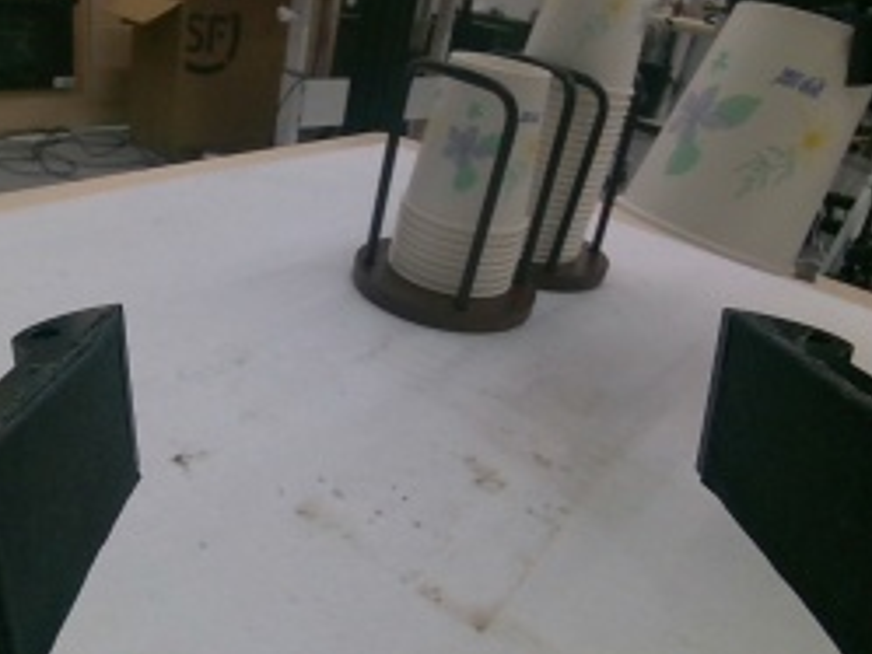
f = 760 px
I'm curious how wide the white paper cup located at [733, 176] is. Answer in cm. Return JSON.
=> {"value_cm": 5.6}
